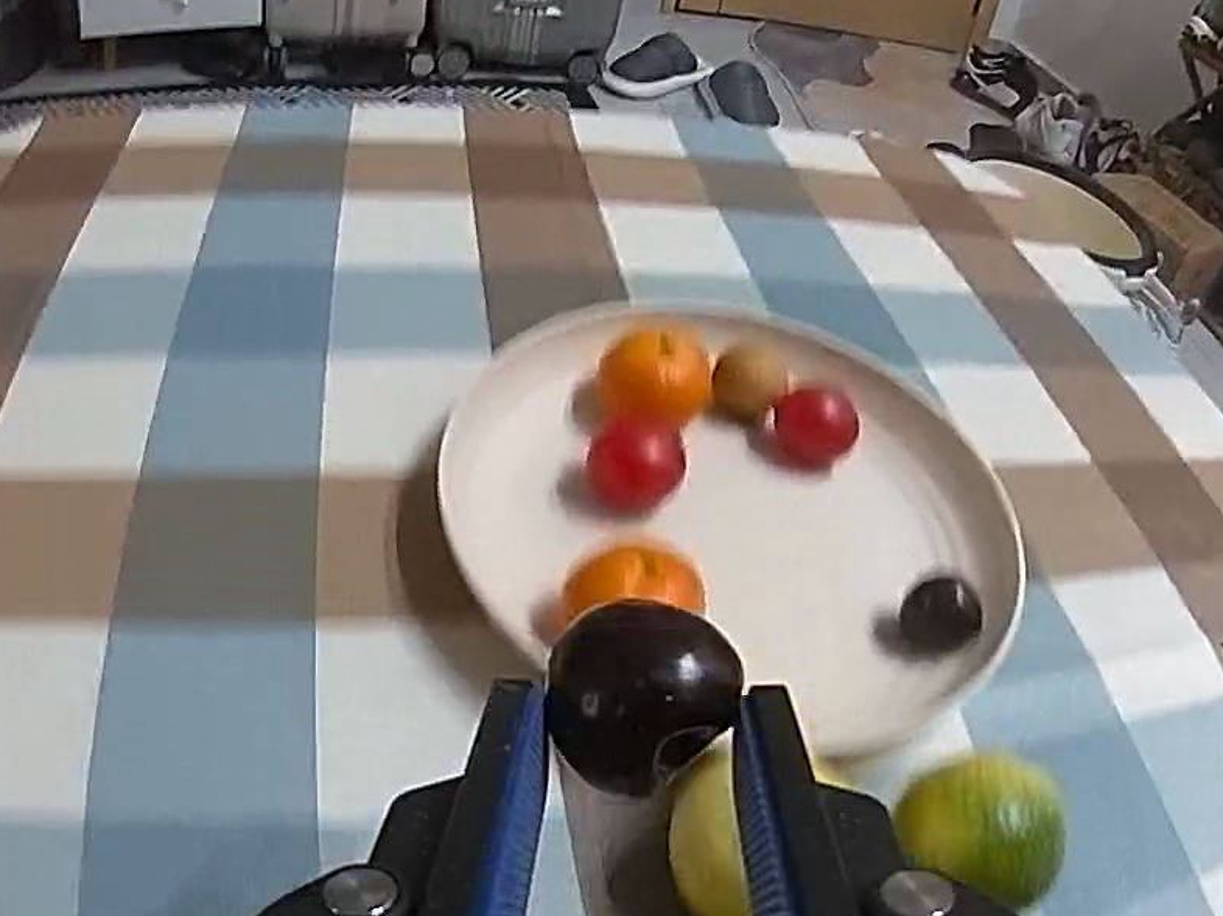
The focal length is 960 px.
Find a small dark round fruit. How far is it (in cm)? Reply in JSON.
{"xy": [644, 683], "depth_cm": 11.8}
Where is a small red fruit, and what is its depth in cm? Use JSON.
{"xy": [635, 459], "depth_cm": 31.2}
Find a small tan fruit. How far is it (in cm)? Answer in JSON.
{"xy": [747, 375], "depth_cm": 36.0}
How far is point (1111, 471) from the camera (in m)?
0.40
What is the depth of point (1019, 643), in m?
0.32
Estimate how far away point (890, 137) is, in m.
1.83
